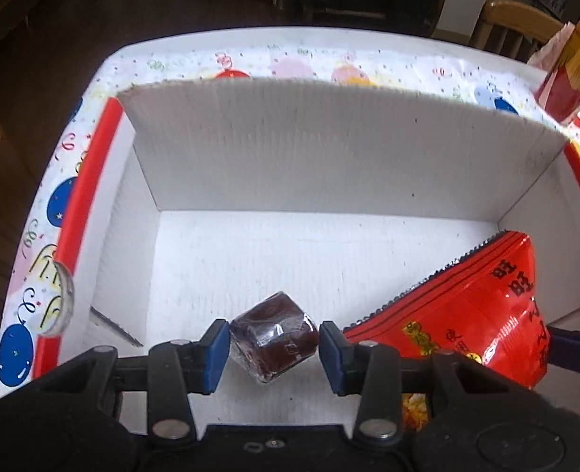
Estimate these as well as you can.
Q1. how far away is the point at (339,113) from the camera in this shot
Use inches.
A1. 6.8

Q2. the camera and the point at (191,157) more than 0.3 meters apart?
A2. No.

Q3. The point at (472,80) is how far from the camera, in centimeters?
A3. 35.6

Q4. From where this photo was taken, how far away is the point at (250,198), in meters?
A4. 0.230

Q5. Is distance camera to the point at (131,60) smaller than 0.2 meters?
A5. No.

